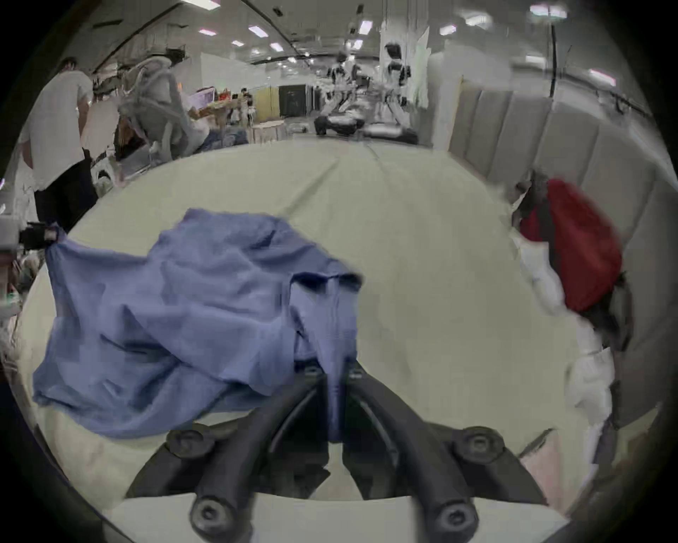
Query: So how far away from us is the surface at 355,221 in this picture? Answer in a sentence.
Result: It's 295 mm away.
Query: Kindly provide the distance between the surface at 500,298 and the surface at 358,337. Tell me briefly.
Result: Straight line: 195 mm.
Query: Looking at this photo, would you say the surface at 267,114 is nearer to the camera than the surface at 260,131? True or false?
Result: False
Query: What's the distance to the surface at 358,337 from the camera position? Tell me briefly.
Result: Roughly 176 mm from the viewpoint.
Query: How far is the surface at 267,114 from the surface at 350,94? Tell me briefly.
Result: Best guess: 4547 mm.
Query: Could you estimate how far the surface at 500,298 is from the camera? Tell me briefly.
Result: Depth: 205 mm.
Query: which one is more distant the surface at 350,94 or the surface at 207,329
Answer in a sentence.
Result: It's the surface at 350,94.
